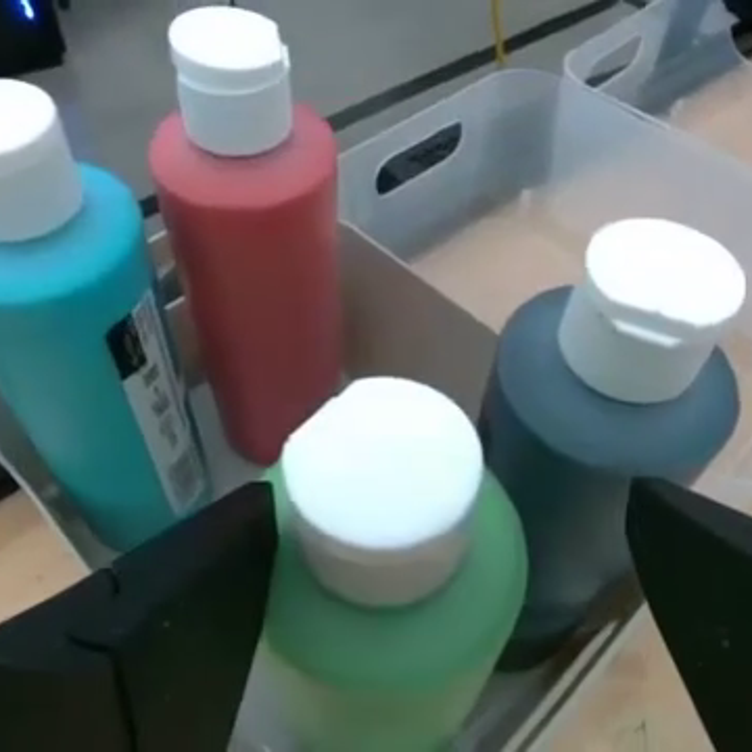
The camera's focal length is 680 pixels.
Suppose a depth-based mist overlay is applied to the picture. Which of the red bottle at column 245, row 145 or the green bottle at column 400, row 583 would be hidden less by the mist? the green bottle
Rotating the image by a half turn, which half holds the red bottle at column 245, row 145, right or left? right
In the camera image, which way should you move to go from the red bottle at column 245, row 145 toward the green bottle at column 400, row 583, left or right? right
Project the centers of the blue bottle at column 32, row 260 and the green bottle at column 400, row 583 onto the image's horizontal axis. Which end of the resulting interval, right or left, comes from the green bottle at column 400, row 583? right
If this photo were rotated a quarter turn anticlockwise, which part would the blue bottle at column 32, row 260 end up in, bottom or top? bottom
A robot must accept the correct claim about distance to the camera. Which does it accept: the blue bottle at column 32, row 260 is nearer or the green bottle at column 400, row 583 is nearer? the green bottle is nearer
